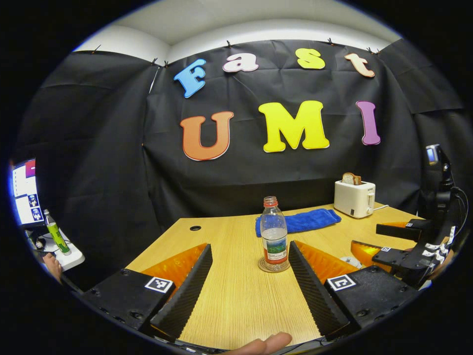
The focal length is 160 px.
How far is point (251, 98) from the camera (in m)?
0.717
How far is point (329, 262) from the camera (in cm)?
9.6
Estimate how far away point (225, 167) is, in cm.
74.2
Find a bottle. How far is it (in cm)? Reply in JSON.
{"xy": [274, 241], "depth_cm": 32.2}
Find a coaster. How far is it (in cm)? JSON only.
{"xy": [274, 269], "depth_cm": 32.6}
